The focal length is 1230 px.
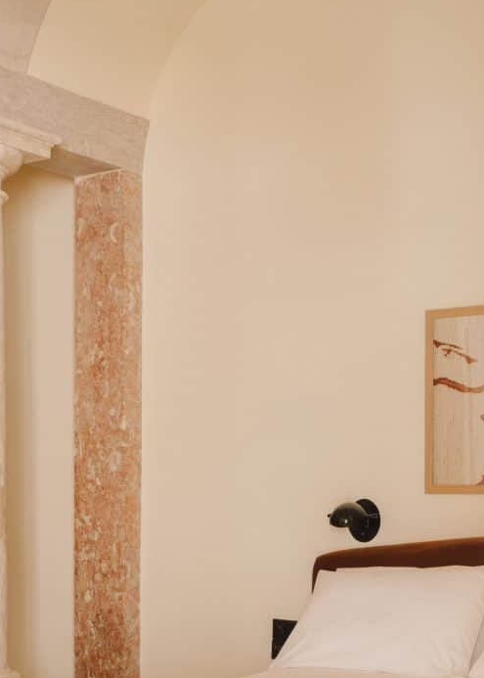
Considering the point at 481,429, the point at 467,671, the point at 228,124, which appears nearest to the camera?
the point at 467,671

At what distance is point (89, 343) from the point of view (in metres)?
5.30

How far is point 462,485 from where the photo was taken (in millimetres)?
4426

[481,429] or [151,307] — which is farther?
[151,307]

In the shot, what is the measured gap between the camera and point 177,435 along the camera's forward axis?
5214mm

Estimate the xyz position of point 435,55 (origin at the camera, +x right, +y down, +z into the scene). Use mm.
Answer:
(733, -1073, 4654)

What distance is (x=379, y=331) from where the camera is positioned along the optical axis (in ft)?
15.4

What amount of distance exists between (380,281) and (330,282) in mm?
218

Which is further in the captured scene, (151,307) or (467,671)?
(151,307)

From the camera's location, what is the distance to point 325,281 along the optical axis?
4.85 metres

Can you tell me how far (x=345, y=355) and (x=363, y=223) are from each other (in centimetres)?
52

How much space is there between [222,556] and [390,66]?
2.06 meters

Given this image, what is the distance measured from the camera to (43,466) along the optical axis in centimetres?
545

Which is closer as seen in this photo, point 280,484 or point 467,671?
point 467,671

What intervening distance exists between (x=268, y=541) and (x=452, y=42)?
2.05m

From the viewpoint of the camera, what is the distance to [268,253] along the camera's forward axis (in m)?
5.02

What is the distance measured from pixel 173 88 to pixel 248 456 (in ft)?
5.40

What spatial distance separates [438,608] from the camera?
390 centimetres

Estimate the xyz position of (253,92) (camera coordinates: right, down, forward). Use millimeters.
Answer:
(49, -1032, 5128)

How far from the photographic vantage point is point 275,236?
501 centimetres

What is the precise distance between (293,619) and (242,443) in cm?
72

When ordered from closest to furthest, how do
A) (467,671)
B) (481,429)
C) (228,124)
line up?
(467,671)
(481,429)
(228,124)

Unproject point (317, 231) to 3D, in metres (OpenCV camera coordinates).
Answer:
(0.30, -0.43, 4.90)
